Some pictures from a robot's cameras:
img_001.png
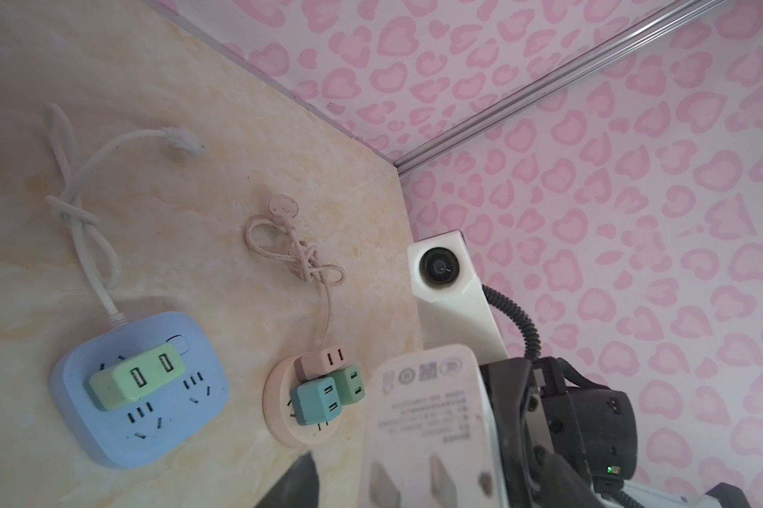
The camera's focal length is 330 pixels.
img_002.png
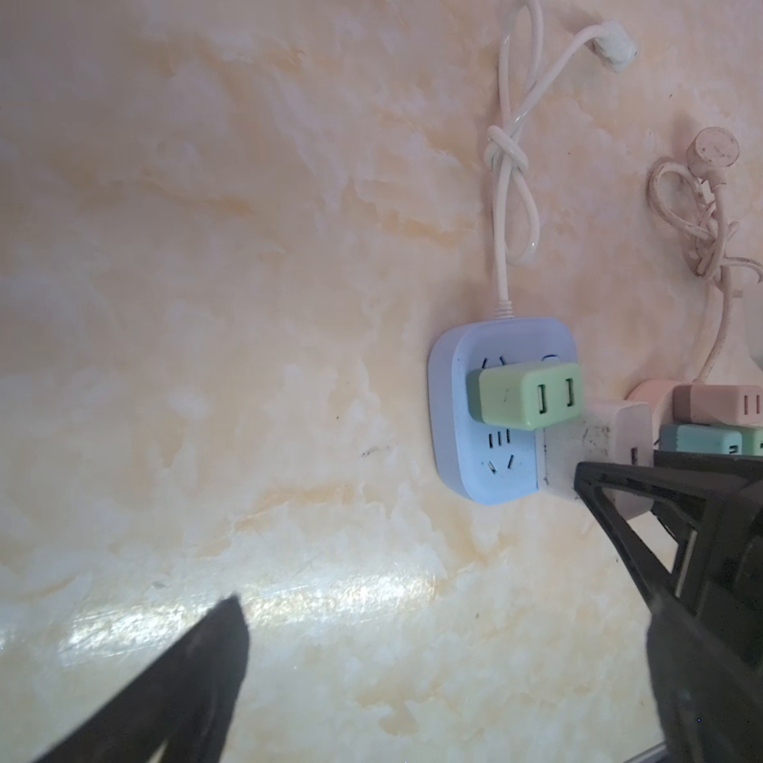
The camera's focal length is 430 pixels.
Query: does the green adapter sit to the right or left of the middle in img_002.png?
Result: right
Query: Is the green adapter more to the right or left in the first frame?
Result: left
